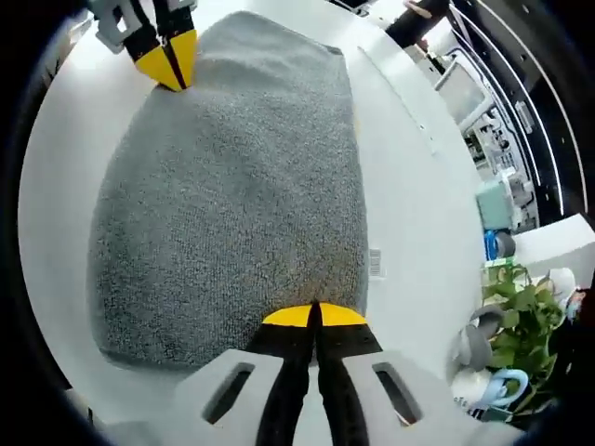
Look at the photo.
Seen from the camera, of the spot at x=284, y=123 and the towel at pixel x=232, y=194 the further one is the spot at x=284, y=123.
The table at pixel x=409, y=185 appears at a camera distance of 21.9 centimetres.
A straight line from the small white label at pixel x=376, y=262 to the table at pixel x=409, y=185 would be 11.9 centimetres long.
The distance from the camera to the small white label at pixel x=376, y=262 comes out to 15.9 centimetres.
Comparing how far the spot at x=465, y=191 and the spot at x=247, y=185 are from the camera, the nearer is the spot at x=247, y=185.
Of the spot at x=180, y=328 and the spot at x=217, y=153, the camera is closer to the spot at x=180, y=328.
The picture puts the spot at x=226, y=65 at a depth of 11.6 centimetres.
